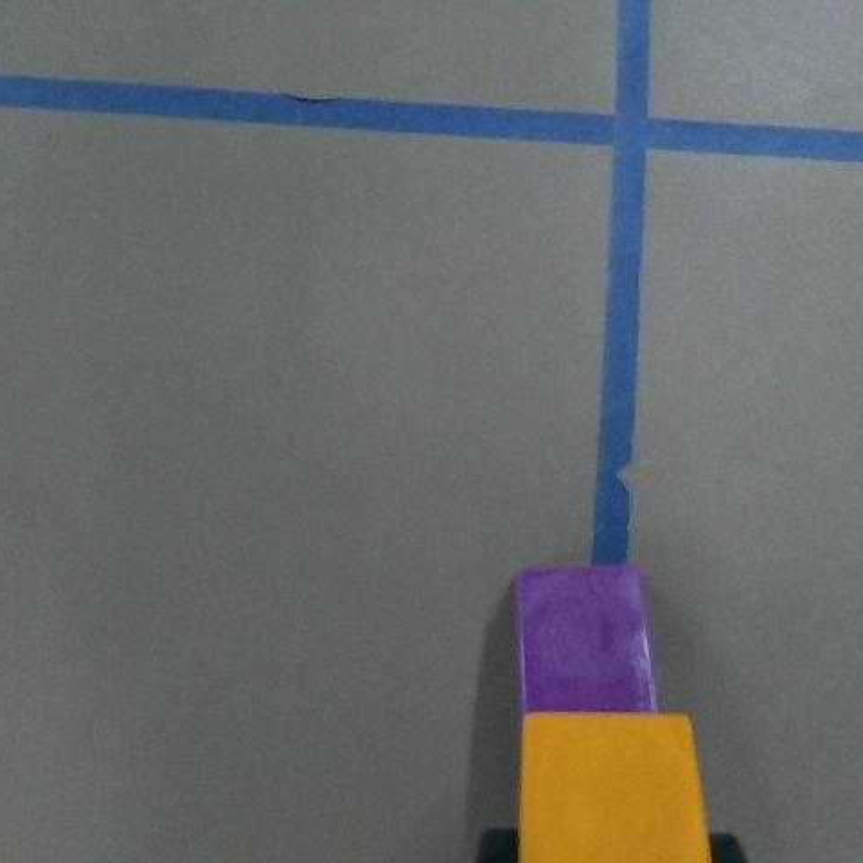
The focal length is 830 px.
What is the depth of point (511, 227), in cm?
24.1
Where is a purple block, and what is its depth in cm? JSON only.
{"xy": [588, 639], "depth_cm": 19.5}
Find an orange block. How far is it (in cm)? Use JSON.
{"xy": [610, 790], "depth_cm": 14.9}
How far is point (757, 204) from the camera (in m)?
0.244
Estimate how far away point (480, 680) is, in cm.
21.7
